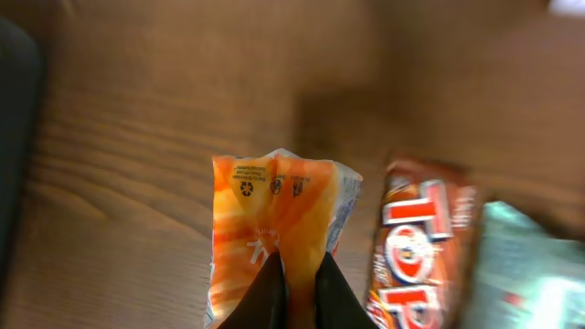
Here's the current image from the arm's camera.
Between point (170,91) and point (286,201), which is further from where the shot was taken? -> Point (170,91).
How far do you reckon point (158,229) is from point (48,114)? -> 12.2 cm.
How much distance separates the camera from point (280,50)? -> 20.5 cm.
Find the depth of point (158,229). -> 20.5 cm.
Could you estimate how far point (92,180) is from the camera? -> 21.2 cm.
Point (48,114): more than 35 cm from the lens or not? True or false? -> False.
